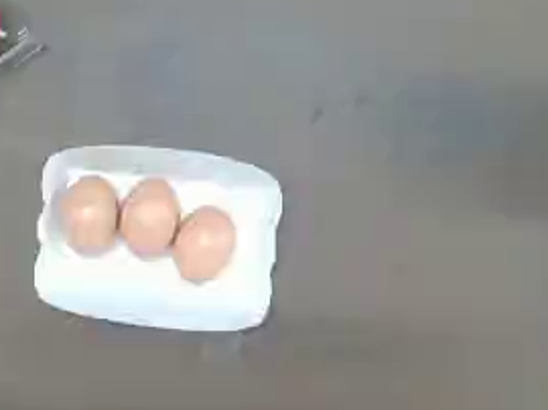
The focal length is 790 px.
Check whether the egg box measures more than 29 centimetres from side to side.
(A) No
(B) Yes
(A)
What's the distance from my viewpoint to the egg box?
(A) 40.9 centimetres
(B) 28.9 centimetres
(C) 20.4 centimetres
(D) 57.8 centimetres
(D)
